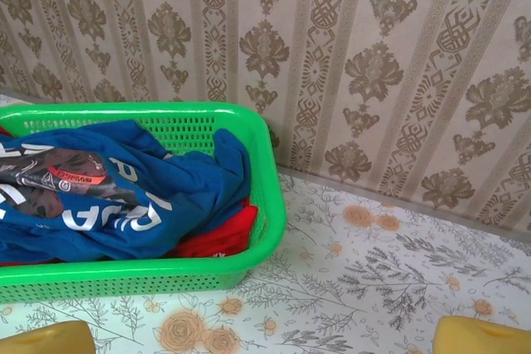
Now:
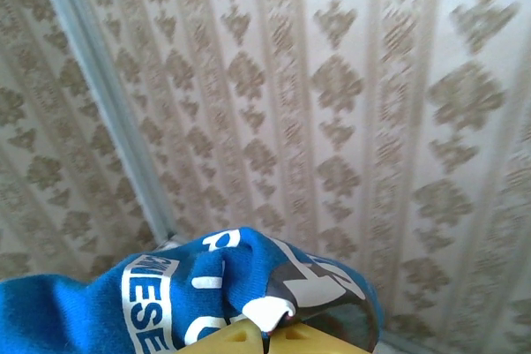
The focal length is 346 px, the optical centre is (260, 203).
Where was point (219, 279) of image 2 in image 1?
moved
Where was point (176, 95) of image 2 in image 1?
out of view
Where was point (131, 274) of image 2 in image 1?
moved
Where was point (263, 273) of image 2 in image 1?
moved
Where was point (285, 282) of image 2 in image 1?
moved
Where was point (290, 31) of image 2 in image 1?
out of view
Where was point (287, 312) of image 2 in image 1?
moved
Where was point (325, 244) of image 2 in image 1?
[156, 39]
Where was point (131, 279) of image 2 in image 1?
moved
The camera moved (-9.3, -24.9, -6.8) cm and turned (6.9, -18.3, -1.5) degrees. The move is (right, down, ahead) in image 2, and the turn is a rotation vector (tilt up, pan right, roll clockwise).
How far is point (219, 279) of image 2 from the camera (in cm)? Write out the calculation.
In image 1: it moved, so can't triangulate
Estimated depth ≈ 9.2 cm
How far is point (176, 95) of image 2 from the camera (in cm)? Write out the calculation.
In image 1: out of view, so can't triangulate
Estimated depth ≈ 61.2 cm
